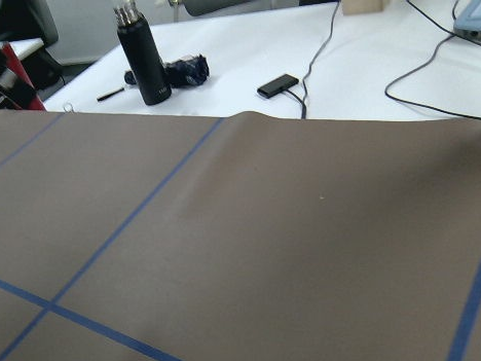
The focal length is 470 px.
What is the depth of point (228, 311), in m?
0.44
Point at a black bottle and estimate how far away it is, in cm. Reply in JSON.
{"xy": [135, 35], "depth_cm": 83.1}
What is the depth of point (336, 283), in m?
0.42
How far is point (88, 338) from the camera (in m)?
0.47
